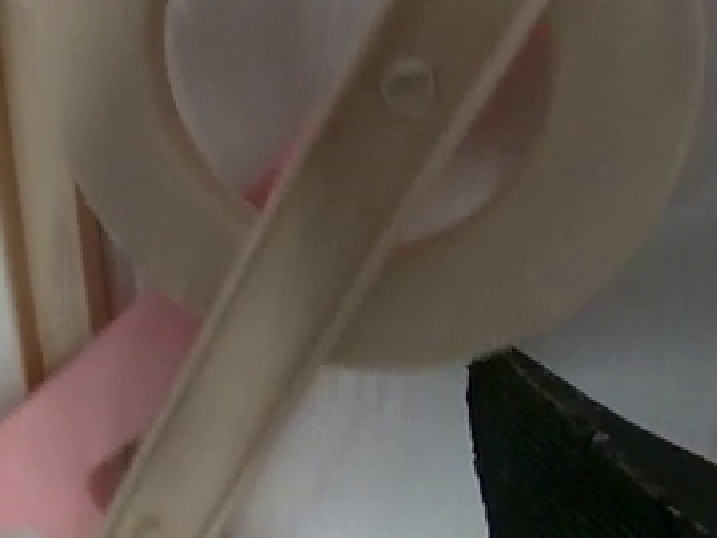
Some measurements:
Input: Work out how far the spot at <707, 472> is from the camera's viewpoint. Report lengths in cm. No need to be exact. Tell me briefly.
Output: Approximately 10 centimetres.
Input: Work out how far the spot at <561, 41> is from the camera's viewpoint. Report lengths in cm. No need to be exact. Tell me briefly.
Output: Approximately 12 centimetres.
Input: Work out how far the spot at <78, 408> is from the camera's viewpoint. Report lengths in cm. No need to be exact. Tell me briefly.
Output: Approximately 17 centimetres.
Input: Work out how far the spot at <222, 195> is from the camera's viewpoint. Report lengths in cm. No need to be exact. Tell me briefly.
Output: Approximately 14 centimetres.
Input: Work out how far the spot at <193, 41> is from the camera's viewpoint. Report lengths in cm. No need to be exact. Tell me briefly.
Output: Approximately 14 centimetres.
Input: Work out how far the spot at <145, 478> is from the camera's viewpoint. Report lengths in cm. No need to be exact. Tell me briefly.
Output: Approximately 15 centimetres.
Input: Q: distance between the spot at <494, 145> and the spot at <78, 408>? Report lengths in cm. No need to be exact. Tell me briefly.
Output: Just about 8 centimetres.
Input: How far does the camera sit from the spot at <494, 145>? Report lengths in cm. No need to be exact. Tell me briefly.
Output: Somewhere near 13 centimetres.
